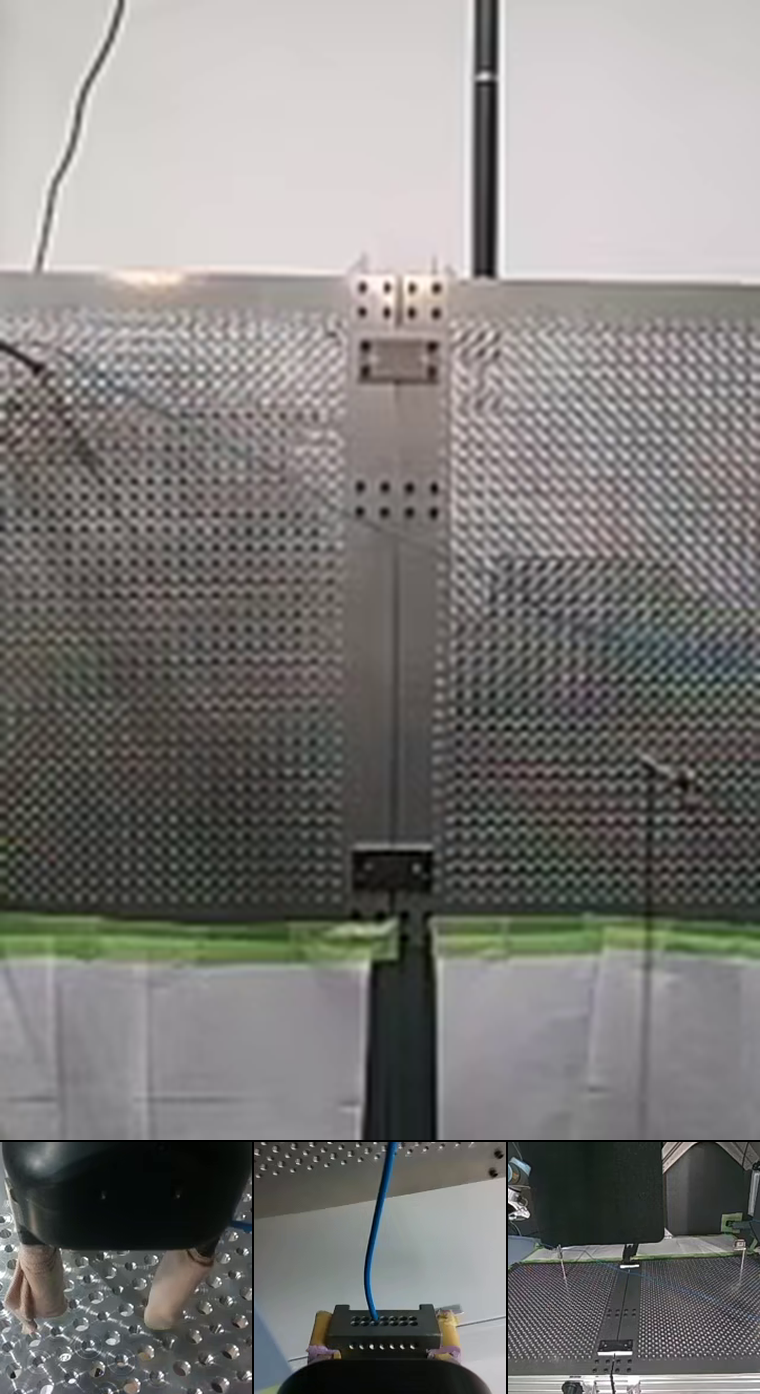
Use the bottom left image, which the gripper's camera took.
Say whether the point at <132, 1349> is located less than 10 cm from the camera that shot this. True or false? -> False
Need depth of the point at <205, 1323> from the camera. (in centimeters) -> 19.8 cm
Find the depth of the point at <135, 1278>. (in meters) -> 0.214 m
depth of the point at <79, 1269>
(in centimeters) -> 21.7 cm
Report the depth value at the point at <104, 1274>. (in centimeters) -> 21.6 cm
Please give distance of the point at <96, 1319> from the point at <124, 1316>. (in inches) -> 0.6 in
